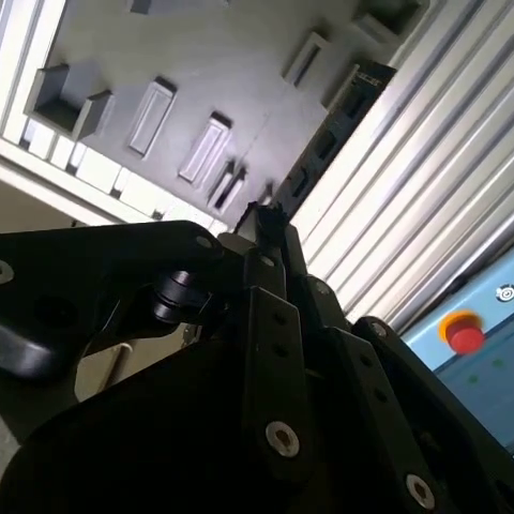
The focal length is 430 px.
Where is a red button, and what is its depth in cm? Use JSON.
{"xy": [465, 334], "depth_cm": 35.4}
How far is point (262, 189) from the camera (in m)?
0.34
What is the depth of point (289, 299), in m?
0.12
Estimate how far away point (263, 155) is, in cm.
33.0
